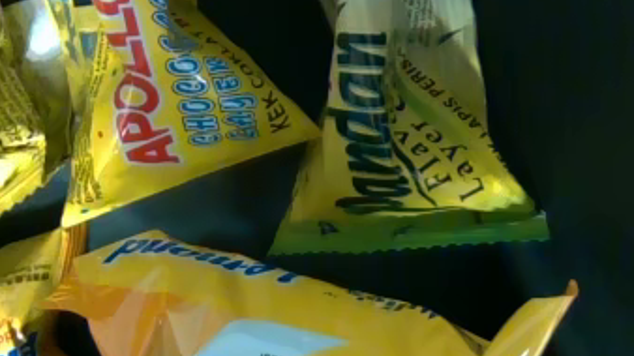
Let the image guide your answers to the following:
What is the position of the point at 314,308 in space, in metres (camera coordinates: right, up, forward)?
(0.000, -0.016, 0.074)

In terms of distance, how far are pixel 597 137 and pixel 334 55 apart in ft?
0.151

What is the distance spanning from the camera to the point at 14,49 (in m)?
0.140

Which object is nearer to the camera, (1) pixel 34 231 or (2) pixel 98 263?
(2) pixel 98 263

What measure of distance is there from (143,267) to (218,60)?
0.153ft

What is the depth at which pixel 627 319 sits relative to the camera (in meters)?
0.096

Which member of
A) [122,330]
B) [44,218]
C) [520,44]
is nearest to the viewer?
[122,330]

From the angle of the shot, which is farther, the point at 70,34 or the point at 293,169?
the point at 293,169

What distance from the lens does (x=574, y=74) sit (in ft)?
0.331

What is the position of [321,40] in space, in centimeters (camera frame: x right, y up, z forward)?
(0.1, 3.3, 14.7)

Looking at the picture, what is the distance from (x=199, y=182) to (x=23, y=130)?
45 millimetres

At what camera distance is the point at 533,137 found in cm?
12.1

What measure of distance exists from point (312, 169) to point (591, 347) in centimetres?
6.3

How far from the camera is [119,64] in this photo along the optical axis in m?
0.106

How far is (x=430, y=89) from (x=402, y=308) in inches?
2.41

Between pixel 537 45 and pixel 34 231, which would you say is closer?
pixel 537 45

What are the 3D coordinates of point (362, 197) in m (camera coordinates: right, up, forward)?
(0.009, -0.004, 0.122)

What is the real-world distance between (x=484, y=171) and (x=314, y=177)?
3.4cm

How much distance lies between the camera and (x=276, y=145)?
12.4 centimetres

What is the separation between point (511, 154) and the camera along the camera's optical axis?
13.3 centimetres

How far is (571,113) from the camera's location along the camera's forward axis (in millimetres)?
104

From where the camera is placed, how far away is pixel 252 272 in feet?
0.256

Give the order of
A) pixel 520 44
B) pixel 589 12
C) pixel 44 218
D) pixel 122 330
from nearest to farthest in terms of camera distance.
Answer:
pixel 122 330 → pixel 589 12 → pixel 520 44 → pixel 44 218
